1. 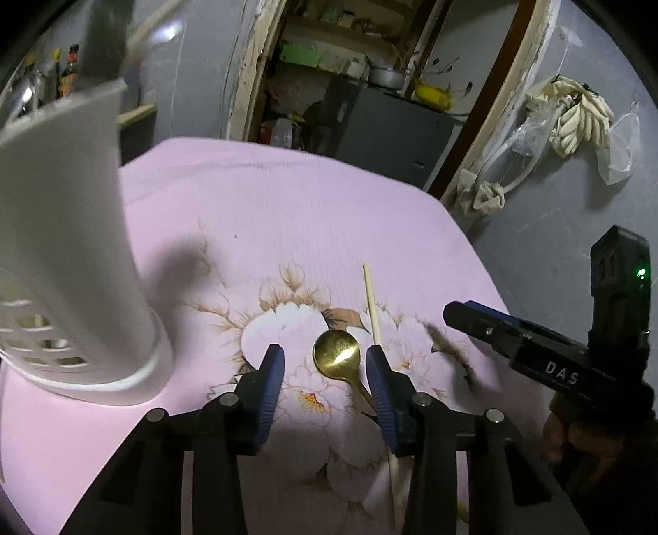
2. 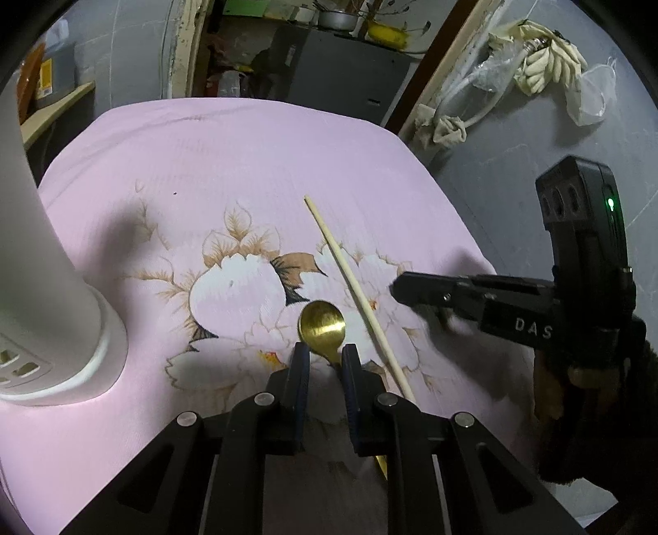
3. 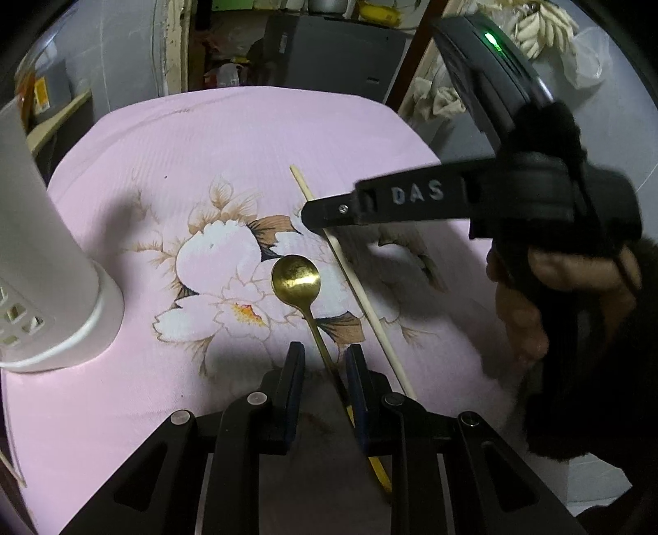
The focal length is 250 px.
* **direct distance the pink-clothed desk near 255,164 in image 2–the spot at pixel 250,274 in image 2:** 110 millimeters
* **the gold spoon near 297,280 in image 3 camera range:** 137 millimeters
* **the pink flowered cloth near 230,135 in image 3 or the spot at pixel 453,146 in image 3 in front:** The pink flowered cloth near 230,135 in image 3
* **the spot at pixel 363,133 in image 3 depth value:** 253 millimeters
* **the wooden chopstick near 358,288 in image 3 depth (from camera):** 152 millimeters
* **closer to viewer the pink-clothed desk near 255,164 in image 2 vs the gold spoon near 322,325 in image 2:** The gold spoon
